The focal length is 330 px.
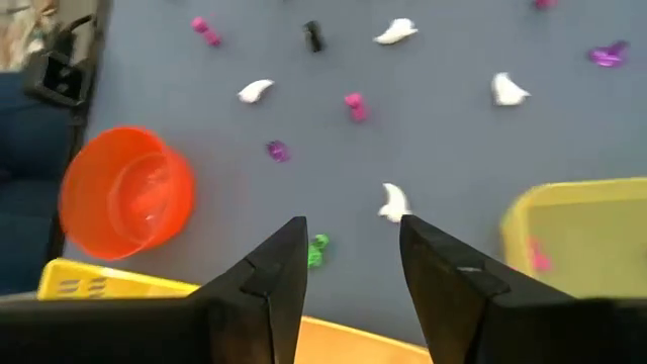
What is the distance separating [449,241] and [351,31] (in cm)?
27.5

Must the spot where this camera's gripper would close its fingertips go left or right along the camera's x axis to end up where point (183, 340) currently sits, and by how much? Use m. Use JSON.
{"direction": "left", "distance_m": 0.025}

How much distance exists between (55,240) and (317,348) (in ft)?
0.993

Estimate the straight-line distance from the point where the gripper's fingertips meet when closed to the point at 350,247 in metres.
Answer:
0.170

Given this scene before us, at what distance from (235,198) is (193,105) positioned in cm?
11.1

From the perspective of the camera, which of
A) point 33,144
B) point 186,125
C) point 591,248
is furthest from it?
point 33,144

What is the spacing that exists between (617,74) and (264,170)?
0.971ft

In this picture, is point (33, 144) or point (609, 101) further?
point (33, 144)

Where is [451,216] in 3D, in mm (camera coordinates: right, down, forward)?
(103, 28, 262)

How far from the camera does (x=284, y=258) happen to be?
0.075 metres

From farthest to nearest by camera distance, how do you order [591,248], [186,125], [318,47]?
[186,125]
[318,47]
[591,248]

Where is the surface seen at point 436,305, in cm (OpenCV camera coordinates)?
(2.8, 3.1, 8.1)

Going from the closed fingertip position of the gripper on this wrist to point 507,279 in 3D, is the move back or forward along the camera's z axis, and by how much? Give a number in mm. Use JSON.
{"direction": "back", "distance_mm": 44}

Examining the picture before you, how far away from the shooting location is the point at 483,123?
26.9cm

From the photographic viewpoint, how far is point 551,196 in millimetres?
218

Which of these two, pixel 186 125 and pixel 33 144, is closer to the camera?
pixel 186 125

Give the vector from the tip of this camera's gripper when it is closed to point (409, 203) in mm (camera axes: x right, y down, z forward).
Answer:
(62, -1, 161)

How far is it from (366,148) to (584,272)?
18.5 cm

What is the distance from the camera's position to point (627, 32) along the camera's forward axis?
257 mm

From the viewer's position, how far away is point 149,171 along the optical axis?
13.05 inches

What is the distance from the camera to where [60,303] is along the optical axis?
36 mm

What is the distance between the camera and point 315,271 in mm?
278

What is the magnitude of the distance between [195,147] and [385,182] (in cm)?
18.9

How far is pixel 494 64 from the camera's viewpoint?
0.276 m

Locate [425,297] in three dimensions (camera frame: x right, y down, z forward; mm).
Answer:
(27, 31, 87)

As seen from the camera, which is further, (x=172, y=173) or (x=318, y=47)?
(x=318, y=47)

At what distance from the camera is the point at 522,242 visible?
7.59 inches
